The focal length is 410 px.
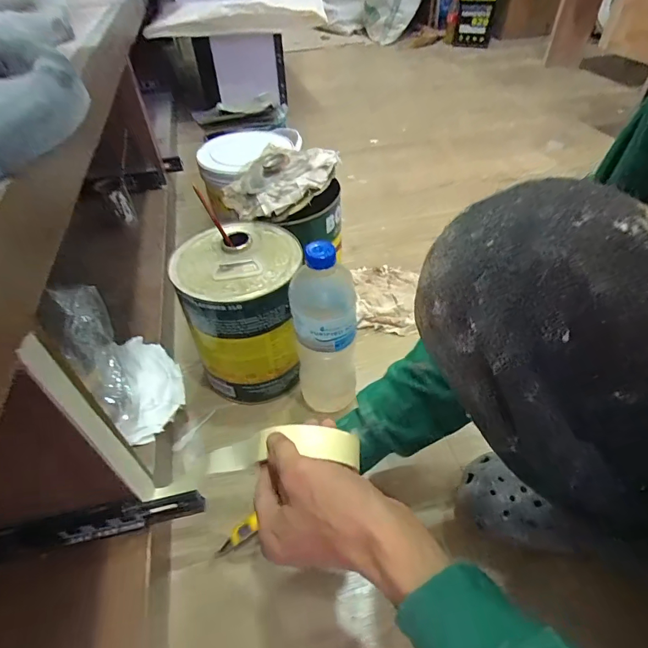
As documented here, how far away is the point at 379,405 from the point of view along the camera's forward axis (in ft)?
1.36

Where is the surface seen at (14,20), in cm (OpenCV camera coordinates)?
(-33.5, -32.9, 44.7)

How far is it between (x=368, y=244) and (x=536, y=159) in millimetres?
1048

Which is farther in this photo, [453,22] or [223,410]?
[453,22]

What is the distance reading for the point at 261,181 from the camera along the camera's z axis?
23.62 inches

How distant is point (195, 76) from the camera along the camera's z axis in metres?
1.43

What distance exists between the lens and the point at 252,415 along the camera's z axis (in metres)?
0.60

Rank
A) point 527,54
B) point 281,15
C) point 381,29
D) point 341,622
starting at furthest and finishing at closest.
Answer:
point 381,29 → point 527,54 → point 281,15 → point 341,622

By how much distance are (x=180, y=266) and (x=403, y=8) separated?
8.051 ft

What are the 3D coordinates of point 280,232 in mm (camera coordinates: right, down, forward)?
(-59, -124, 561)

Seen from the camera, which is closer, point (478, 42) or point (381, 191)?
point (381, 191)

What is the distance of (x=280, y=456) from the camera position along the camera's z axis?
0.29 m

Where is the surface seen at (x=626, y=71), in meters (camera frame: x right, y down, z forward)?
(1.213, -1.010, 1.653)

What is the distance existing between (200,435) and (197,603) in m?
0.20

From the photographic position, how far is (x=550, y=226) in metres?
0.17

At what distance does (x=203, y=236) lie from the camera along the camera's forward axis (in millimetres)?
553

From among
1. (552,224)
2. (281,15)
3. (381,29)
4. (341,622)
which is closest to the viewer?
(552,224)

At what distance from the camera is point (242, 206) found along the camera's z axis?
619 millimetres

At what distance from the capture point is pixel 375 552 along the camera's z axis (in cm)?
23.1

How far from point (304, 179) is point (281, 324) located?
0.673 ft

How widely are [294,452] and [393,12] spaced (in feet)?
8.71

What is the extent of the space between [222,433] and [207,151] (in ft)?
1.59
